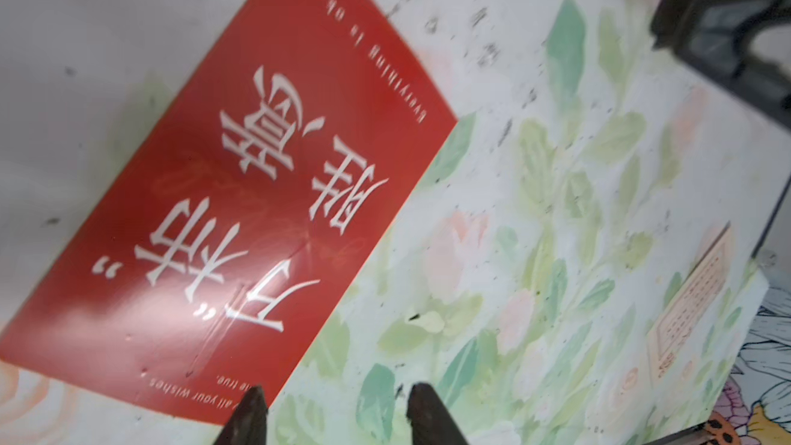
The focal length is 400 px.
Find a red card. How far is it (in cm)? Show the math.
Location: (181, 305)
Edges: (114, 397), (389, 23)
Size in pixels = sqrt((389 - 114)^2 + (397 - 23)^2) = 464 px
Real size: about 14.6 cm
Distance from the camera = focal length * real size / size in pixels = 400 * 14.6 / 464 = 12.6 cm
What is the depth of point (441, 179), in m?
0.175
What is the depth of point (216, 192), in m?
0.126
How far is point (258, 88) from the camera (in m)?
0.125
